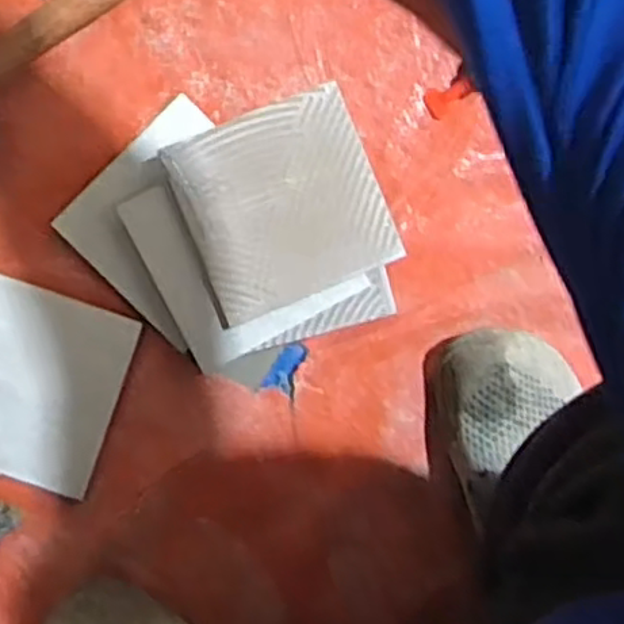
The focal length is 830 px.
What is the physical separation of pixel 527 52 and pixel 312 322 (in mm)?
421

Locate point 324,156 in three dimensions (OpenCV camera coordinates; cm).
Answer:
(0.9, -12.0, 62.9)

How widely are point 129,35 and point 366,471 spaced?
405 mm

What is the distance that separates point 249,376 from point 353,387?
85mm

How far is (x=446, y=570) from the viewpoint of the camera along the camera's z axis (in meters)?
0.699

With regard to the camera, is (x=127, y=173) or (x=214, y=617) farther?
(x=214, y=617)

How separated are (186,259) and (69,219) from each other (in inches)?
3.94

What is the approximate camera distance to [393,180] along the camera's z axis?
2.213 feet

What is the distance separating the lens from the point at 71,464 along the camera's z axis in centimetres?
67.9

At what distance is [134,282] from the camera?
0.653m

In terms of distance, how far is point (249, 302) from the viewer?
0.643 m

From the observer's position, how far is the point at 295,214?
2.076 feet

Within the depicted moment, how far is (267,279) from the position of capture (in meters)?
0.640

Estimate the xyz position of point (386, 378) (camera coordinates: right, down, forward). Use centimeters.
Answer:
(6.0, 5.2, 68.8)

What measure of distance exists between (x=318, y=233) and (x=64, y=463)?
27.6 centimetres

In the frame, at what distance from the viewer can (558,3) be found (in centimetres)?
26.0

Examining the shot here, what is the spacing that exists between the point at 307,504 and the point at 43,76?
407 millimetres

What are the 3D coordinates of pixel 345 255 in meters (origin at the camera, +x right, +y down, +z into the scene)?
(0.026, -0.045, 0.639)

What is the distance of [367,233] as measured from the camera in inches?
25.13
